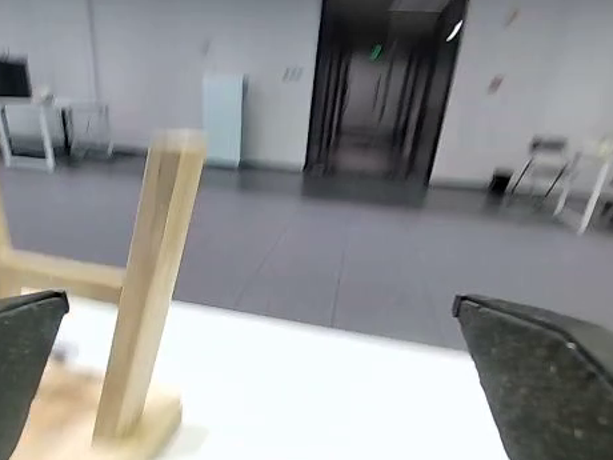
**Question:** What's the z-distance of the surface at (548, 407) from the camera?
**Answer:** 6.7 centimeters, roughly.

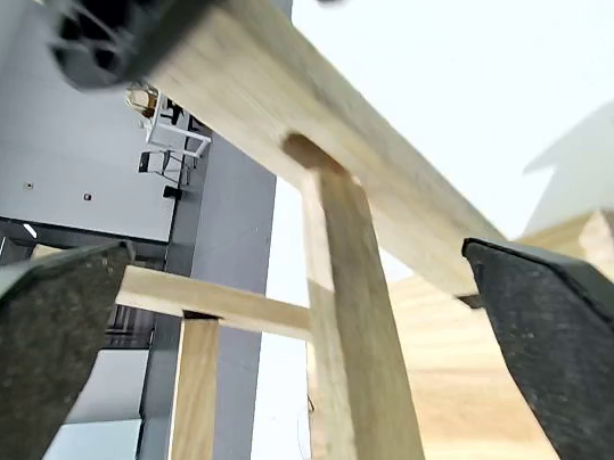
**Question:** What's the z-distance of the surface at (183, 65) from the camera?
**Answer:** 8.3 centimeters, roughly.

